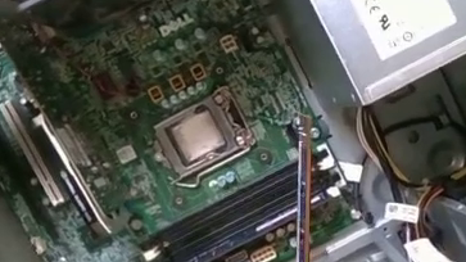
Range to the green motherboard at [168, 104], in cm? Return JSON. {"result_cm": 38.7}
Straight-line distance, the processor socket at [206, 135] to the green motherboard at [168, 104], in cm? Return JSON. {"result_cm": 3.7}
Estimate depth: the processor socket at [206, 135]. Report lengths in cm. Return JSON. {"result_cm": 39.2}
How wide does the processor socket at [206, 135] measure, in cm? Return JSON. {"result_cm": 6.9}
